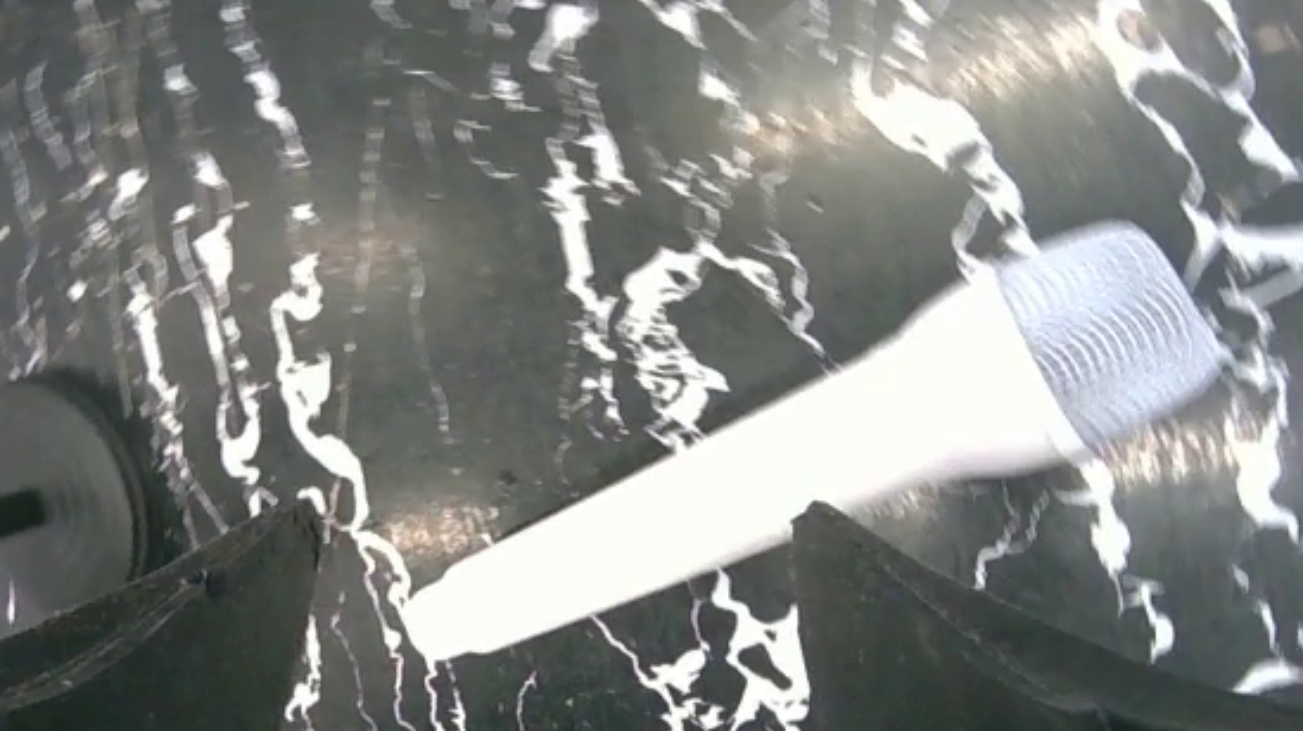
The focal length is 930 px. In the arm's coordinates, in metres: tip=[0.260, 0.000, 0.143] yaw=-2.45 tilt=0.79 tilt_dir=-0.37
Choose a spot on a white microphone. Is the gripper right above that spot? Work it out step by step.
White microphone: at (1071, 345)
Going straight down, the gripper lands at: (756, 389)
Offset right in the image ~ 0.076 m
Offset up in the image ~ 0.023 m
Image right, in the arm's axes = (cos(yaw), sin(yaw)) = (cos(-2.45), sin(-2.45)) = (-0.770, -0.638)
Image up, in the arm's axes = (-sin(yaw), cos(yaw)) = (0.638, -0.770)
Move = offset right * image right + offset up * image up = 0.076 * (-0.770, -0.638) + 0.023 * (0.638, -0.770) = (-0.044, -0.066) m
Target = tip + move = (0.260, 0.000) + (-0.044, -0.066) = (0.216, -0.066) m
Length of the move = sqrt((-0.044)**2 + (-0.066)**2) = 0.079 m
Lined up (within 0.02 m)? 0.079 >= 0.02, so no
